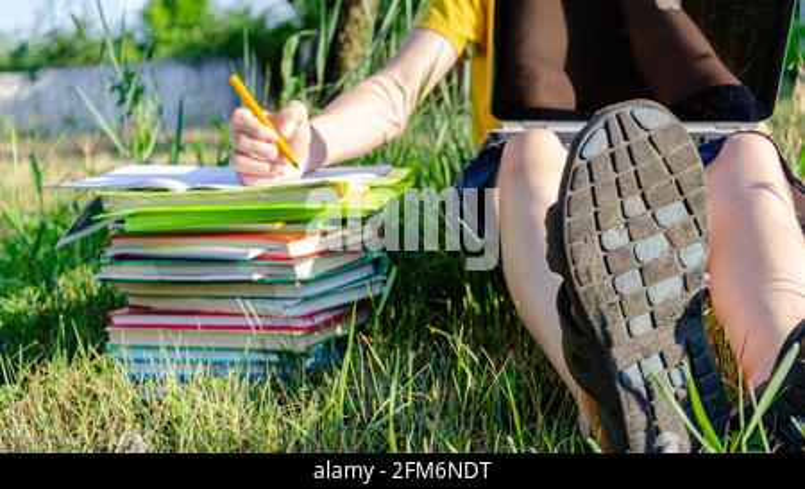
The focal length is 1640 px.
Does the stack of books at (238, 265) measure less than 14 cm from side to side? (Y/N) N.
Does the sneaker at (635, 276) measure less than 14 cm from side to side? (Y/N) Y.
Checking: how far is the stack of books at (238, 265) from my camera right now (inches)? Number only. 57.5
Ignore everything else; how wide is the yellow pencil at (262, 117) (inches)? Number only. 0.3
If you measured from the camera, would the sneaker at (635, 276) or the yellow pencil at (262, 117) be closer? sneaker
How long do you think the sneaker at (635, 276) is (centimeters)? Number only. 25.9
